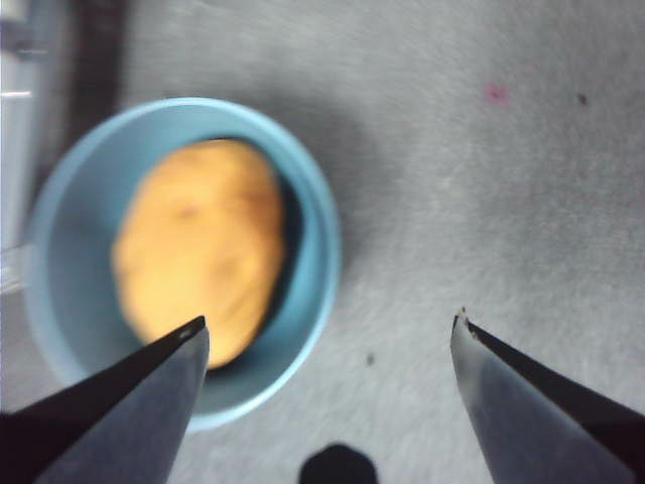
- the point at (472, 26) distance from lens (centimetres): 21
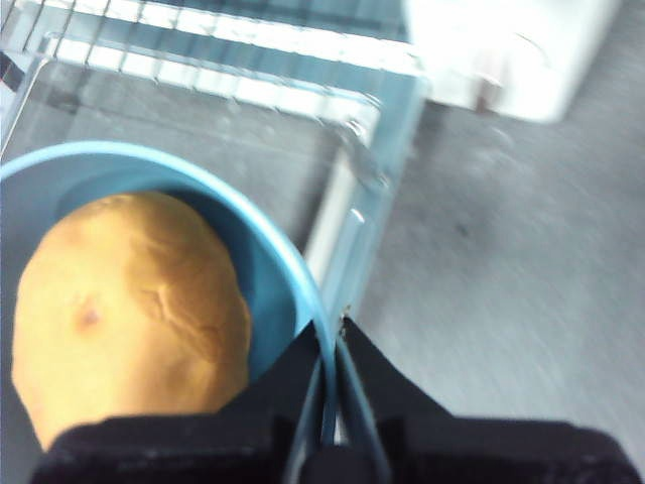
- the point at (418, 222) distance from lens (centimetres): 26
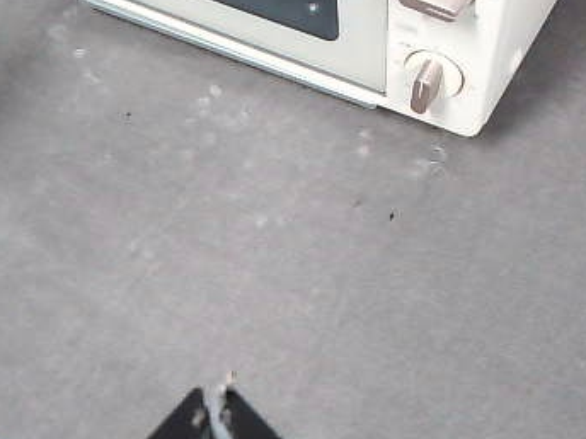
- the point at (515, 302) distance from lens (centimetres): 48
